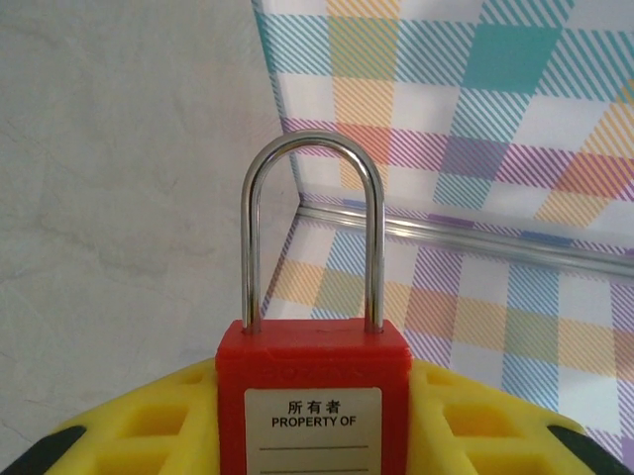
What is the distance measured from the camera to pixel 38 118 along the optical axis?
227mm

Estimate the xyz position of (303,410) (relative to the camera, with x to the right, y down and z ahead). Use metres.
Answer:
(-0.002, 0.034, 0.076)

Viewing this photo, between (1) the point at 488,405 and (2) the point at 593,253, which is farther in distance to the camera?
(2) the point at 593,253

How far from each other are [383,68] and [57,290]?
1.450 feet

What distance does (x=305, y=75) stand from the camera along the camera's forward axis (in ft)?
1.792

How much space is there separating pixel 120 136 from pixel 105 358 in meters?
0.184

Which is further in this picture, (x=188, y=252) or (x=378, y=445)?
(x=188, y=252)

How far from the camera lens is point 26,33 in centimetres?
21.2

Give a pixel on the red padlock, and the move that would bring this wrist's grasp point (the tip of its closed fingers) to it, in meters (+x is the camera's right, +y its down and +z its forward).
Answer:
(313, 396), offset (0.000, -0.004, -0.016)

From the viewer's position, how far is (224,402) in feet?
0.249

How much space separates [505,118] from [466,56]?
10.9 cm

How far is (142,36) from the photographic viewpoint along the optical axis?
29.3cm

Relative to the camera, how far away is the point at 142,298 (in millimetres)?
358

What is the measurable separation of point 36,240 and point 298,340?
0.235m

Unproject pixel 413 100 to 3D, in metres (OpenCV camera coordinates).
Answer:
(0.140, -0.190, 0.532)

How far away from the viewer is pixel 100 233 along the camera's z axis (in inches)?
11.50

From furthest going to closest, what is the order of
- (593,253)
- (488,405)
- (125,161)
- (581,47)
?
(593,253), (581,47), (125,161), (488,405)

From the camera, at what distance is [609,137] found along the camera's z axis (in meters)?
0.495
